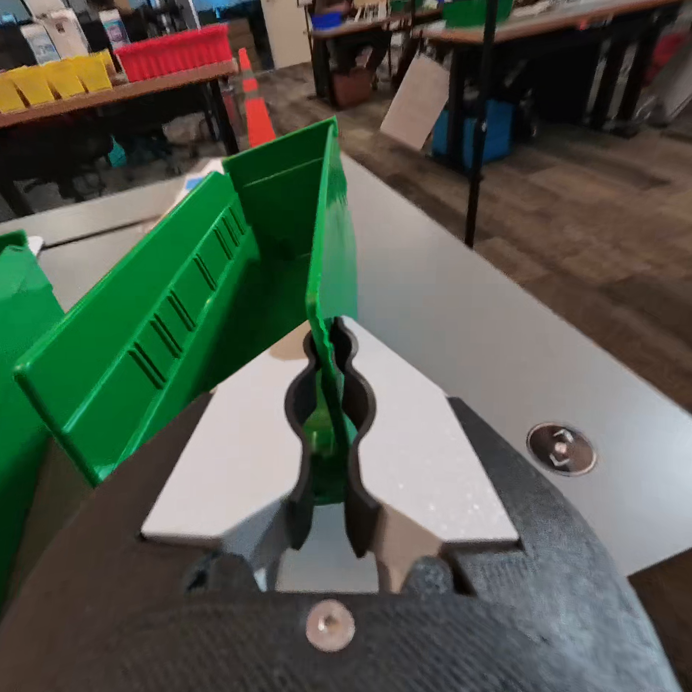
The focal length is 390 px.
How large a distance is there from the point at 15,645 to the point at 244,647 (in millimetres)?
31

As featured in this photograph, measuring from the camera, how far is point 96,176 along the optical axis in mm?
3101

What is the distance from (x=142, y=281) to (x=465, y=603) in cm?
19.6

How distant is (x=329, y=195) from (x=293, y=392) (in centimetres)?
13.3

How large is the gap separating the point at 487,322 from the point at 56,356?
27.6 cm

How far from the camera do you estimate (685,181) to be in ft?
6.472

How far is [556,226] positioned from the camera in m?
1.810

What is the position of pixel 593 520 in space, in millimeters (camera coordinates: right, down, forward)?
(120, 85, 195)

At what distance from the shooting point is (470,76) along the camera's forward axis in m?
2.197

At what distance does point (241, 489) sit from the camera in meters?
0.070

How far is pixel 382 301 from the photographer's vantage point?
0.346 metres

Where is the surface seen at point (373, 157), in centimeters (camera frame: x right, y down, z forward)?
(18.4, -134.1, 283.0)

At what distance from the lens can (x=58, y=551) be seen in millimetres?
60

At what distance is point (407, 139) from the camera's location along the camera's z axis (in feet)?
8.387

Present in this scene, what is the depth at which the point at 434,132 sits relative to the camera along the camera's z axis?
2.548 m

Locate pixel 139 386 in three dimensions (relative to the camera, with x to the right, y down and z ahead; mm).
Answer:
(-93, 18, 173)
